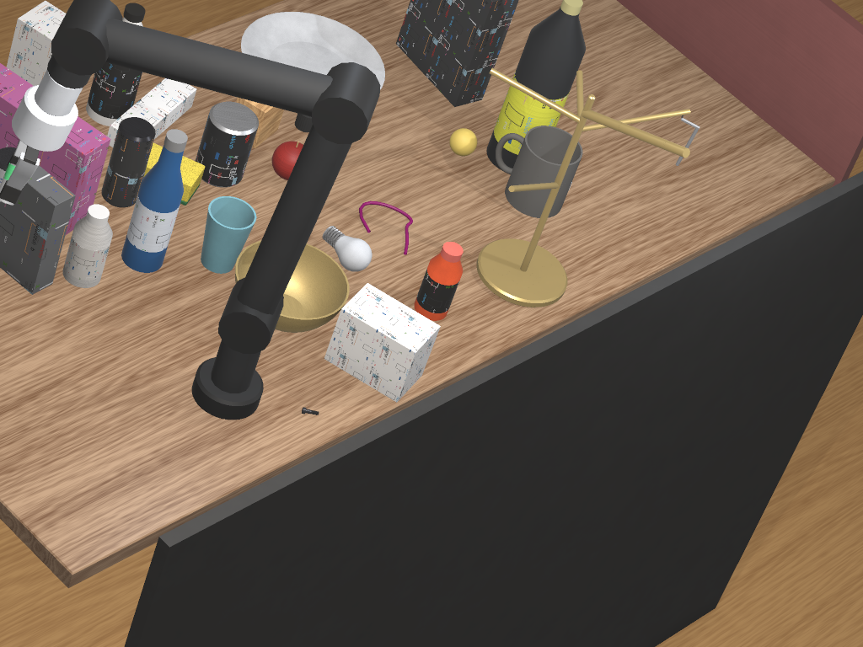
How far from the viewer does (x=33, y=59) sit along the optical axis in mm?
4444

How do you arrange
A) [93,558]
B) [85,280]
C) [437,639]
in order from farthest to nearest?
1. [437,639]
2. [85,280]
3. [93,558]

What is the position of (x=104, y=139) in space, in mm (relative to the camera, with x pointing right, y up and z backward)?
(-457, 257, -4334)

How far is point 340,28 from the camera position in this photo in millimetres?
4895

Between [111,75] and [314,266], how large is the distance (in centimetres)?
42.4

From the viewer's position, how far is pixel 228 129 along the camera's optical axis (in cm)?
449.6

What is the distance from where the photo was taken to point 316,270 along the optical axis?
4437 mm

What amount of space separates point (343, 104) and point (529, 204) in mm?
895

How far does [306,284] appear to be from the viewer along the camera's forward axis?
14.568 feet

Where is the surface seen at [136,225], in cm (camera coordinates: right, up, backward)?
(-41.2, 13.7, -434.3)

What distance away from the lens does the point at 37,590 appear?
5.16m

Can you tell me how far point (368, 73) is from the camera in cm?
390.1

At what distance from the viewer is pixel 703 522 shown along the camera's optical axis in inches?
204.48

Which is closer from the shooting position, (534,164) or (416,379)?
(416,379)

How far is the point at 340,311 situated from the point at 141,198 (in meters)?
0.32

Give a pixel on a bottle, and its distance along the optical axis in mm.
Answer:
[88,248], 4284 mm

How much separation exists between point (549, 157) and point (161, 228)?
706 mm

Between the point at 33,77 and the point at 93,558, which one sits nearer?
the point at 93,558
